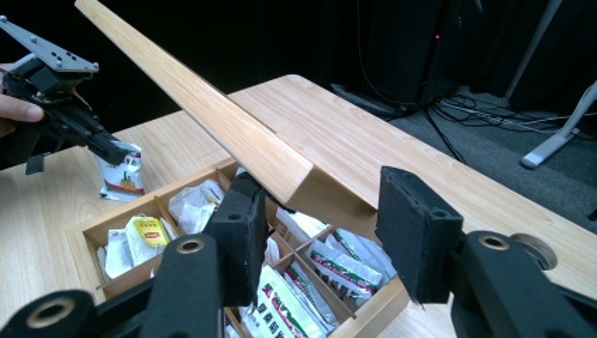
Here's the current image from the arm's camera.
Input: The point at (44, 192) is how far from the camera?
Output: 16.3 in
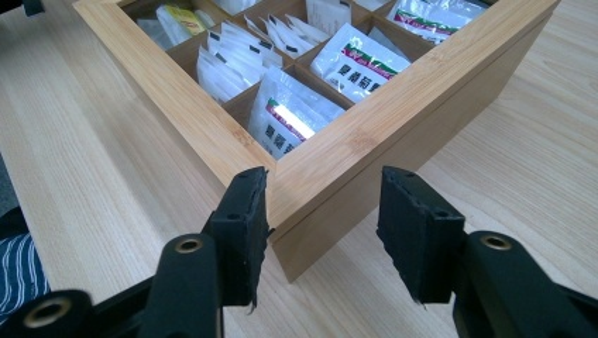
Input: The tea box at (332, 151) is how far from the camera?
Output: 5.1 in
